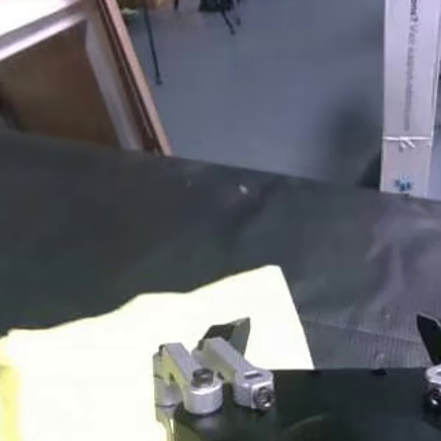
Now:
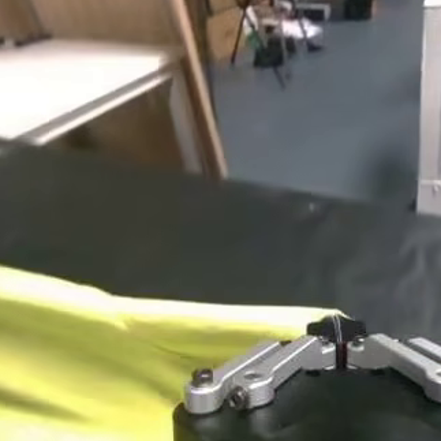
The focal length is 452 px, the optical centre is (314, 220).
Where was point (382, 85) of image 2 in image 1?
[341, 30]
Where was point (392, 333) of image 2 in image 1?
hidden
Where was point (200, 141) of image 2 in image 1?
[128, 98]
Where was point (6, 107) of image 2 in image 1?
out of view
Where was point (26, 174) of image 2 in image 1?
out of view
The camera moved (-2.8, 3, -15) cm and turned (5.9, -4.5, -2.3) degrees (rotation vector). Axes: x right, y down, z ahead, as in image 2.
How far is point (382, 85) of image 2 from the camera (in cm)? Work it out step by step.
Match in image 1: (341, 30)
Lens distortion: small
With the camera's turn undone = (341, 30) rotated by (-5.9, 4.5, 2.3) degrees = (382, 83)
Disparity in y = 83 - 85 = -2 px, too small to triangulate
Depth by eye ≈ 311.4 cm
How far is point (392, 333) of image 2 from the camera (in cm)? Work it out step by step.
Match in image 1: hidden, so can't triangulate
Depth by eye ≈ 36.2 cm
